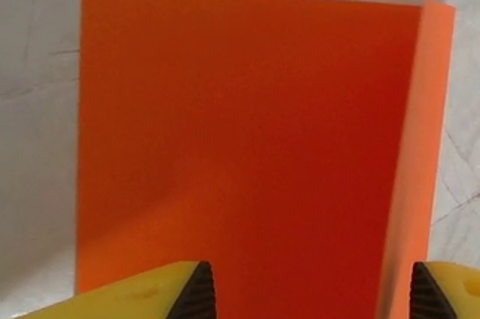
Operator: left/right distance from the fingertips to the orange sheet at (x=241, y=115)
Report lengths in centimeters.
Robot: left: 1.4 centimeters
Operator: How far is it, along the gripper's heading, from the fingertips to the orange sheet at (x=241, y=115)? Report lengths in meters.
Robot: 0.032 meters
